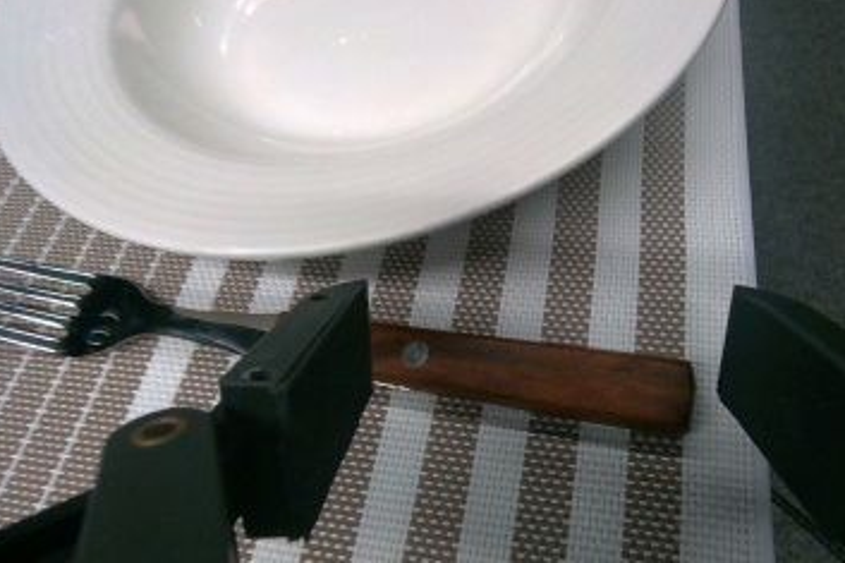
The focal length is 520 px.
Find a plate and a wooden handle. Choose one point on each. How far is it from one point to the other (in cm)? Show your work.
Plate: pixel (240, 123), depth ≈ 15.8 cm
Wooden handle: pixel (623, 389), depth ≈ 11.4 cm
Difference across the image ≈ 12.8 cm
Depth difference = 15.8 − 11.4 = 4.4 cm
Total distance = √(difference across the image² + depth difference²) = √(12.8² + 4.4²) = 13.5 cm
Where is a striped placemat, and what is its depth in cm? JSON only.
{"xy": [602, 264], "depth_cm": 13.8}
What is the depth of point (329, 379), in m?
0.08
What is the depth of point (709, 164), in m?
0.15
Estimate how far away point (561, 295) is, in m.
0.14
